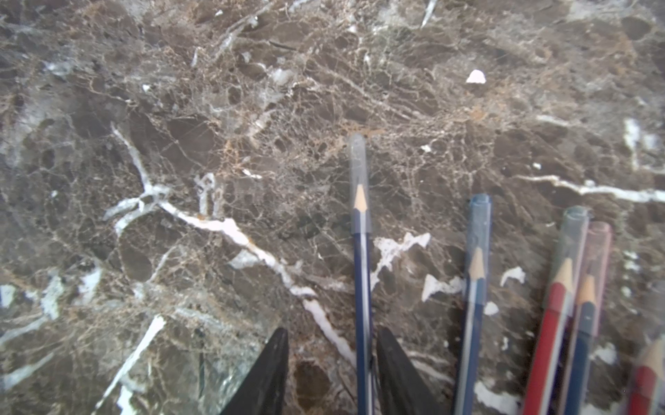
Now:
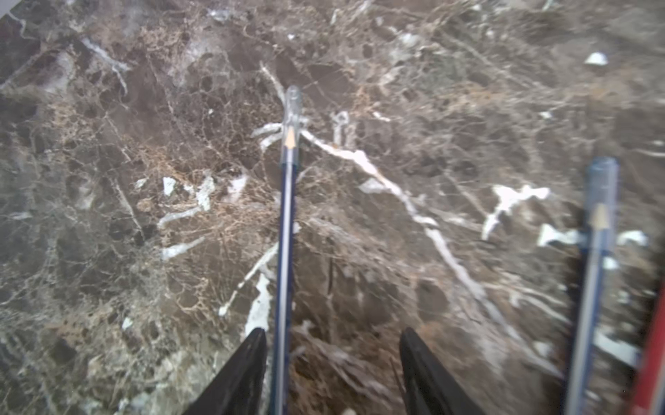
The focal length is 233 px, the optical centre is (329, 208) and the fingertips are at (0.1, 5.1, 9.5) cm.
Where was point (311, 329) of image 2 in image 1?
out of view
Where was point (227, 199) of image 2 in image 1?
[79, 301]
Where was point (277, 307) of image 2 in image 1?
out of view
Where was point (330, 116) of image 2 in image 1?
[194, 180]
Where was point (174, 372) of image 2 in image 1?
out of view
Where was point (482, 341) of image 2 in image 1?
out of view
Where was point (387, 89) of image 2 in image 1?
[258, 140]
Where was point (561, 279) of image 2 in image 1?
[444, 334]
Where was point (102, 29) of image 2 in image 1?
out of view
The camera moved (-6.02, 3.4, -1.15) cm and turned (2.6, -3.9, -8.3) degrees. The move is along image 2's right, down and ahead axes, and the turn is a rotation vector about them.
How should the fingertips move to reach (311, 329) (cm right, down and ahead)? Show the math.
Same point in image 1: out of view, so can't triangulate
Depth by eye ≈ 11.0 cm
Right of the camera ≈ -0.9 cm
Down from the camera ≈ 5.3 cm
Offset = (right, down, depth) - fingertips = (-0.9, 5.3, 11.0) - (0.1, 5.1, 9.5) = (-1.0, 0.2, 1.5) cm
Between the fingers? maybe
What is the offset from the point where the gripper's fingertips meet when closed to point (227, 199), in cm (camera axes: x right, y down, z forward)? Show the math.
Same point in image 1: (79, 301)
Lens distortion: small
Without the rotation = (79, 301) rotated by (-2.6, 3.9, 8.3) degrees = (97, 272)
Parallax in x = 97 - 227 = -130 px
Pixels from centre = 97 - 329 = -232 px
Depth = (focal length · move right - pixels from centre · move ahead) / parallax = (233 · (-6.02) - (-232) · (-1.15)) / (-130) = (-1402.66 - 266.8) / (-130) = -1669.46 / (-130) = 12.8 cm
Right of the camera = (x - centre x) · depth / focal length = (227 - 329) · 12.8 / 233 = -5.6 cm
Down from the camera = (y - centre y) · depth / focal length = (199 - 208) · 12.8 / 233 = -0.5 cm
Offset = (right, down, depth) - fingertips = (-5.6, -0.5, 12.8) - (0.1, 5.1, 9.5) = (-5.7, -5.6, 3.3) cm
Between the fingers? no
